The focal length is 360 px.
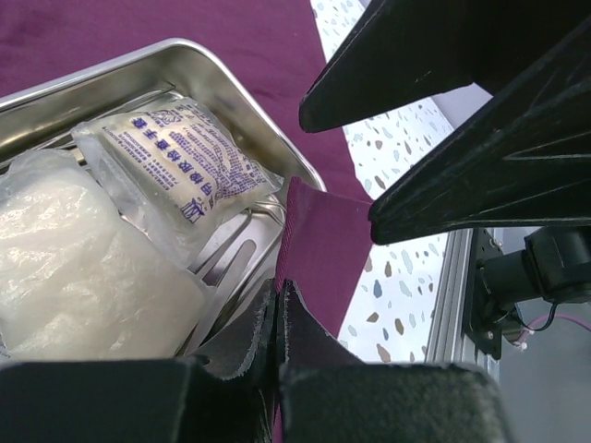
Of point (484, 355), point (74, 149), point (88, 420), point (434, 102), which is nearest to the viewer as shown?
point (88, 420)

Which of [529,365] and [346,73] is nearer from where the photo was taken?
[346,73]

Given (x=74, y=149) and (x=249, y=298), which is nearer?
(x=74, y=149)

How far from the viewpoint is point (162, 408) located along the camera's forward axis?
31 millimetres

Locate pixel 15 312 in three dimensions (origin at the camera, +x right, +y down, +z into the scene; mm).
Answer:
(-110, 34, 136)

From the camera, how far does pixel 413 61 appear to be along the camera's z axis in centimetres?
13.2

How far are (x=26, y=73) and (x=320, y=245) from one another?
0.652 feet

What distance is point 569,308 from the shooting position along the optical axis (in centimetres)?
61.2

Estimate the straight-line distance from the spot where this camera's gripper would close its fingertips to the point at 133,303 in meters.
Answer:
0.075

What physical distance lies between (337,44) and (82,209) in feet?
1.405

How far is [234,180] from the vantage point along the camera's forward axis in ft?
0.780

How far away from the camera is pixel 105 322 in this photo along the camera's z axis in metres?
0.158

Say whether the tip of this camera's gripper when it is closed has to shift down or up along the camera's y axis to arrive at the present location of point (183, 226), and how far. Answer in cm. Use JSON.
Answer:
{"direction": "up", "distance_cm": 2.3}

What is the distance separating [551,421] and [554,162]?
554mm

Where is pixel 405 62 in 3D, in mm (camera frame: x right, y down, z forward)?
(38, -60, 132)

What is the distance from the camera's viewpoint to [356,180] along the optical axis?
39.0 cm

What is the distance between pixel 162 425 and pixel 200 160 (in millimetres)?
203

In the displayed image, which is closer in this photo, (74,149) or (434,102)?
(74,149)

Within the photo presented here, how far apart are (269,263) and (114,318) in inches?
5.01

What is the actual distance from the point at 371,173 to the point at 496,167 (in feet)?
1.104

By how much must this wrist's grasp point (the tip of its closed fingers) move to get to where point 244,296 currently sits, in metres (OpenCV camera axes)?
(-0.031, 0.025, 0.099)

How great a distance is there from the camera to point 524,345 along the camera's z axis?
1.674ft

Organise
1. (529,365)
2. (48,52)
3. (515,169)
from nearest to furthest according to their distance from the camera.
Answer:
(515,169)
(48,52)
(529,365)

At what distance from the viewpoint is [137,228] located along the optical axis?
18.8 centimetres

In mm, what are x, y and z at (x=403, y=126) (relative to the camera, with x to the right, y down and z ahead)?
(148, -142, 523)

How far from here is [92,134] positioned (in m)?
0.196

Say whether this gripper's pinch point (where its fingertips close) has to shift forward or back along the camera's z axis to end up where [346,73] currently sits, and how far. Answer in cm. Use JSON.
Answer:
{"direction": "back", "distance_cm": 2.2}
